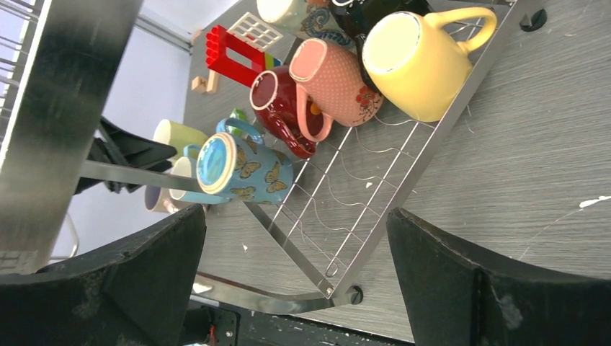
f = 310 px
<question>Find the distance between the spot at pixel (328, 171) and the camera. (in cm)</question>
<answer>48.7 centimeters</answer>
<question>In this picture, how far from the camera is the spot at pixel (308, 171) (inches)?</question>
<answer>20.3 inches</answer>
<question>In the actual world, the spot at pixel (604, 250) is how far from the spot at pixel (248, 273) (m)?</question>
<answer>0.482 meters</answer>
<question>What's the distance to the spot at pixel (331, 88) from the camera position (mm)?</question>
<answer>341 millimeters</answer>
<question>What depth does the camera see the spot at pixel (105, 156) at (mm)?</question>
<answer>417 millimeters</answer>
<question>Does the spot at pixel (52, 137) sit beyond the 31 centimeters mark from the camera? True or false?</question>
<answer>false</answer>
